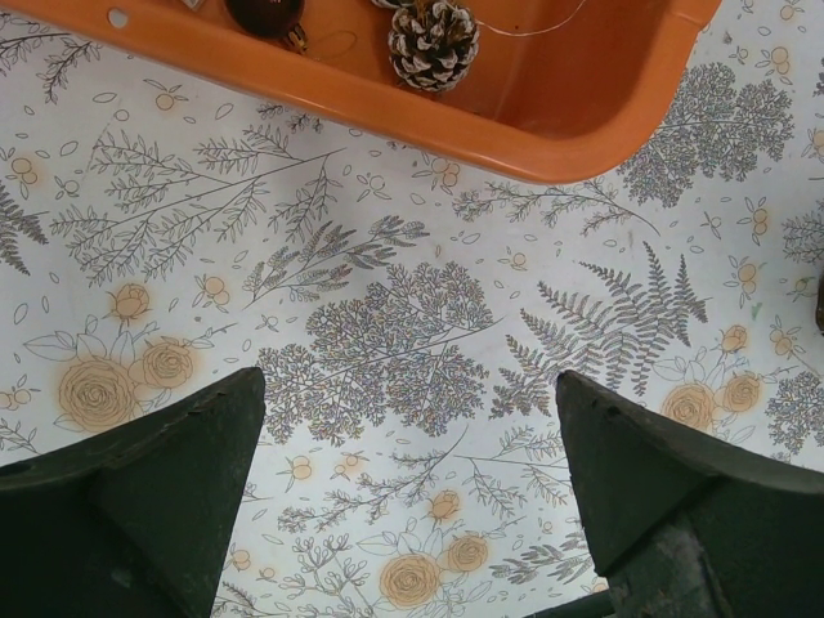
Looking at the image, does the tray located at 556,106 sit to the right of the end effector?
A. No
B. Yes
B

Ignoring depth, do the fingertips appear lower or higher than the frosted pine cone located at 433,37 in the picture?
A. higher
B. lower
B

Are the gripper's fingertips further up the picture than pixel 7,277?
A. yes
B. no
B

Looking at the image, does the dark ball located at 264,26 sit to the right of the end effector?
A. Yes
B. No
B

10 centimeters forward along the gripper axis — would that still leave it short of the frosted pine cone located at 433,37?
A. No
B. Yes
B

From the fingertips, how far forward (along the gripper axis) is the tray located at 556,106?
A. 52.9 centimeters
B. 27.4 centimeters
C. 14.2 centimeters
C

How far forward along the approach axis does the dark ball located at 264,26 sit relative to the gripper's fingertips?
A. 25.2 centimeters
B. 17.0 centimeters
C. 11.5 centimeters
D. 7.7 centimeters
B

